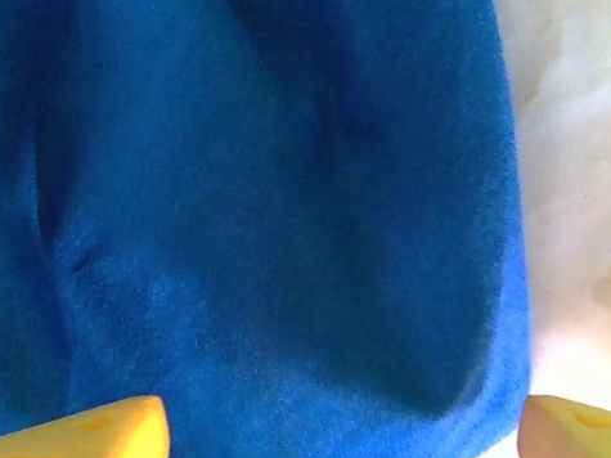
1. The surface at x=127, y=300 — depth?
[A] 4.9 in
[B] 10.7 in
[A] 4.9 in
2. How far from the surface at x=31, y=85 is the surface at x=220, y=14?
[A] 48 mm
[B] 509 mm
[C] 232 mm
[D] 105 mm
[A] 48 mm
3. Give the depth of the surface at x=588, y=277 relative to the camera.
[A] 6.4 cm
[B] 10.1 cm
[B] 10.1 cm
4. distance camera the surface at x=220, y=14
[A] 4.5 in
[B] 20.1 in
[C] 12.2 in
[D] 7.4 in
[A] 4.5 in
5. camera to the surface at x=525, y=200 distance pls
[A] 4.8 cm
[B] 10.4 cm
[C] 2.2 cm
[B] 10.4 cm
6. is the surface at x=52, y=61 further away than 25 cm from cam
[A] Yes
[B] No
[B] No
